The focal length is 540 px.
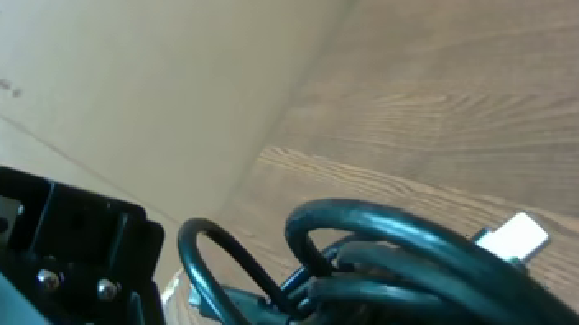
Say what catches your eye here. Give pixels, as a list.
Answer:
- silver-tipped plug [515,238]

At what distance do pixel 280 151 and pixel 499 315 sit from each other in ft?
3.015

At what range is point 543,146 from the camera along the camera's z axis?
506mm

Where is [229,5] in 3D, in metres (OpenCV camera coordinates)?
(-0.118, -0.309, 1.049)

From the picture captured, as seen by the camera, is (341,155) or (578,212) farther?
(341,155)

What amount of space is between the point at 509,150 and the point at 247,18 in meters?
0.664

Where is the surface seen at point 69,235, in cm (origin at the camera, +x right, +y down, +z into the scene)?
(-8.1, 2.7, 19.4)

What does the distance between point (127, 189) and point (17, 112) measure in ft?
0.773

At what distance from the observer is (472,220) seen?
1.719 feet

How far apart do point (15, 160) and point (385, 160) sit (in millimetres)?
653

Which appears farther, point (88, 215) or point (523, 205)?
point (523, 205)

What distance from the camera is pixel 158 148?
101.9 centimetres

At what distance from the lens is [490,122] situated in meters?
0.581

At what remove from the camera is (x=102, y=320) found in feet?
0.581

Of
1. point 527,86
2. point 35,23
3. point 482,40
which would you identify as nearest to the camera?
point 527,86

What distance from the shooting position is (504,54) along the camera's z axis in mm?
630

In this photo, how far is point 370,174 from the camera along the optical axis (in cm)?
71.3

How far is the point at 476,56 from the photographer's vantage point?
672 millimetres
